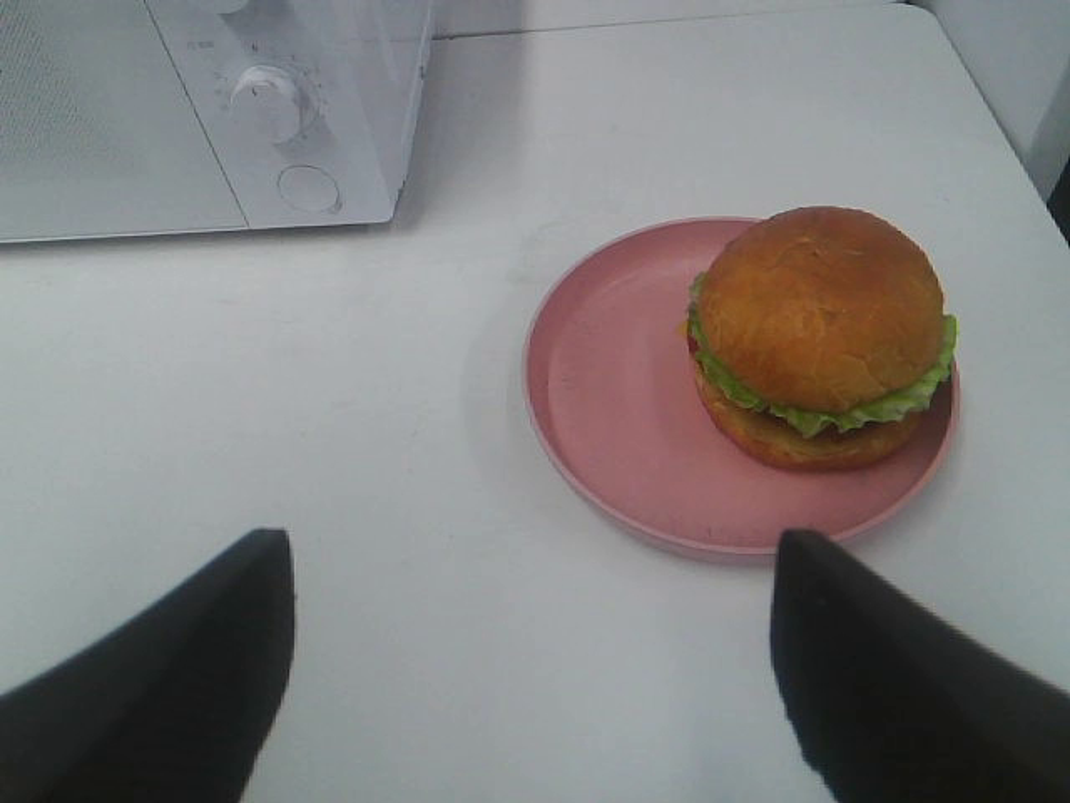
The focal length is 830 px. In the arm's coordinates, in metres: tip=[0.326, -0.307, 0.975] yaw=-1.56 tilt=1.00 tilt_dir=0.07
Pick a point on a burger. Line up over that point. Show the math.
Burger: at (820, 327)
Going straight down, the gripper lands: below the picture
Offset right in the picture ≈ 0.106 m
Offset up in the picture ≈ 0.166 m
Picture right, in the arm's axes = (cos(yaw), sin(yaw)) = (cos(-1.56), sin(-1.56)) = (0.011, -1.000)
Picture up, in the arm's axes = (-sin(yaw), cos(yaw)) = (1.000, 0.011)
Move = offset right · picture right + offset up · picture up = 0.106 · (0.011, -1.000) + 0.166 · (1.000, 0.011) = (0.167, -0.104) m
New position = tip + move = (0.326, -0.307) + (0.167, -0.104) = (0.493, -0.411) m
Distance to move = √(0.167² + (-0.104)²) = 0.197 m
Already lined up (within 0.02 m)? 0.197 ≥ 0.02, so no
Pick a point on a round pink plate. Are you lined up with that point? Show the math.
Round pink plate: at (611, 393)
Going straight down, the gripper lands: below the picture
Offset right in the picture ≈ 0.025 m
Offset up in the picture ≈ 0.202 m
Picture right, in the arm's axes = (cos(yaw), sin(yaw)) = (cos(-1.56), sin(-1.56)) = (0.011, -1.000)
Picture up, in the arm's axes = (-sin(yaw), cos(yaw)) = (1.000, 0.011)
Move = offset right · picture right + offset up · picture up = 0.025 · (0.011, -1.000) + 0.202 · (1.000, 0.011) = (0.202, -0.023) m
New position = tip + move = (0.326, -0.307) + (0.202, -0.023) = (0.528, -0.330) m
Distance to move = √(0.202² + (-0.023)²) = 0.203 m
Lined up (within 0.02 m)? 0.203 ≥ 0.02, so no
